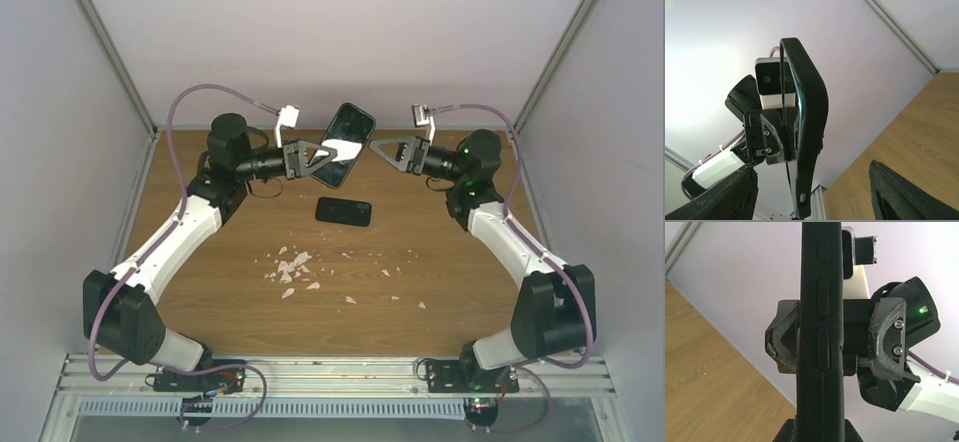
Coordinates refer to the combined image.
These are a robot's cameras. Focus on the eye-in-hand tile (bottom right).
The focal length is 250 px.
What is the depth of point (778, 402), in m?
0.701
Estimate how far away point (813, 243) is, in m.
0.069
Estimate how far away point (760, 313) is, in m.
0.741
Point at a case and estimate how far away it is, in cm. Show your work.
Position in the image: (819, 317)
Edge pixels: (798, 342), (843, 342)
Apparent size = 843 − 798 = 45 px
Actual size ≈ 1.1 cm
Distance from the camera = focal length × actual size / apparent size = 250 × 1.1 / 45 = 6.1 cm
